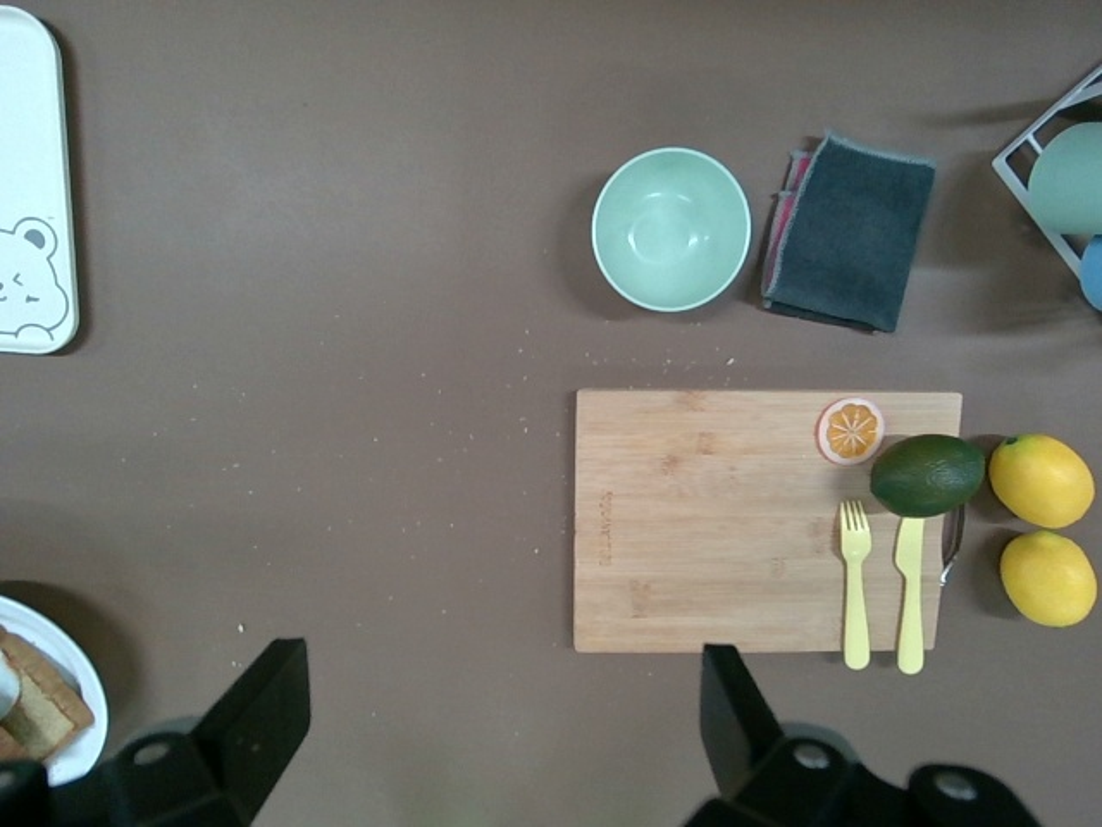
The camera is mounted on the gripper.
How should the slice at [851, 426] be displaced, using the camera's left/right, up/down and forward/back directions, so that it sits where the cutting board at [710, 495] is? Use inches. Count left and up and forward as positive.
+4.6, -2.3, +0.6

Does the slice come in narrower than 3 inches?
yes

